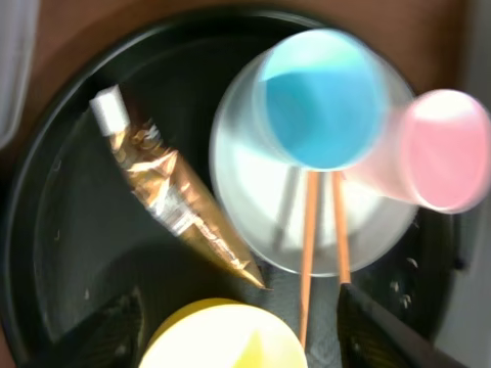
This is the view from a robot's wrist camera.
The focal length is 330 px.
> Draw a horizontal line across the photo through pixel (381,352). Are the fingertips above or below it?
above
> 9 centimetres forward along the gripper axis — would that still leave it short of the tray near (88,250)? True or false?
true
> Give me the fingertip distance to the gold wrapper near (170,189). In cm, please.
14.2
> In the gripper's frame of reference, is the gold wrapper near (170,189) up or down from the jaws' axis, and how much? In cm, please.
3.0 down
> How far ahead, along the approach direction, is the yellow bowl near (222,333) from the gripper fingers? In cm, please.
10.9
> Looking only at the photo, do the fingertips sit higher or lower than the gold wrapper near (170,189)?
lower
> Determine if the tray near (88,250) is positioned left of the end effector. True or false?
true
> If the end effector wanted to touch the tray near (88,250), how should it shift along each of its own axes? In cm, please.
10.6 to the left; 7.0 down; 11.5 forward
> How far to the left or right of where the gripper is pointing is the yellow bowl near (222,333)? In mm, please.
14 to the left
